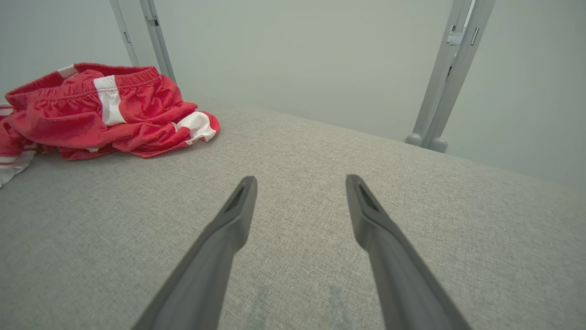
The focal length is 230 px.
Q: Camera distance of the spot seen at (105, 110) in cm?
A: about 27.0 cm
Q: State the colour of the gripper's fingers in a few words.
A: Dark grey
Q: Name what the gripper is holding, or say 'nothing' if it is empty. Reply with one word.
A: Nothing
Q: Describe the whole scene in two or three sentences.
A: Two dark grey gripper fingers reach over a flat, speckled grey surface. A crumpled piece of red and white fabric with a gathered band lies at the left. Pale panels with metal posts stand behind the surface.
